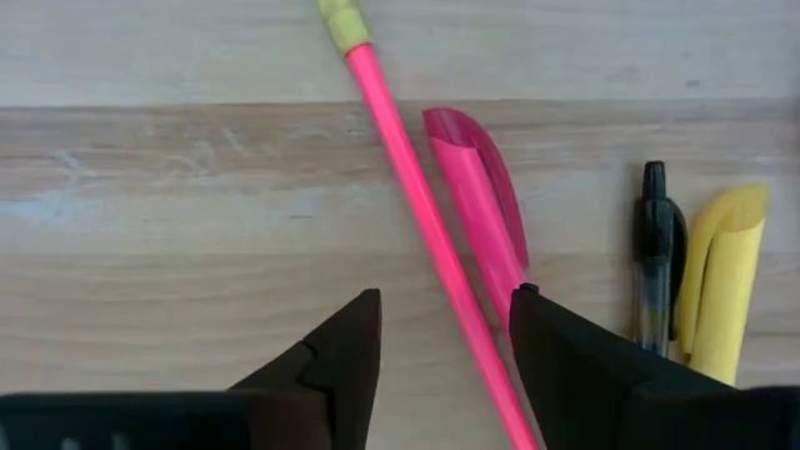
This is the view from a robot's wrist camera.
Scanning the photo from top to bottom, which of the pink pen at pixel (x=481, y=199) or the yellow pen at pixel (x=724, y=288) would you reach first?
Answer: The pink pen.
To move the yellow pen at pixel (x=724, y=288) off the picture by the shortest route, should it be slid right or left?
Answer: Right.
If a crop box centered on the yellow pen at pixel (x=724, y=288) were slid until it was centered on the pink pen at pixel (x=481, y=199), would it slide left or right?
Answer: Left.
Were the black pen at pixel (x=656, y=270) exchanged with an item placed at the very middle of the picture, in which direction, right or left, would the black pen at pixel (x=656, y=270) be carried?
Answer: Left.
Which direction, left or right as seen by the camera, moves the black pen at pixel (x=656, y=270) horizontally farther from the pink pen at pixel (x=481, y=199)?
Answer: Right.
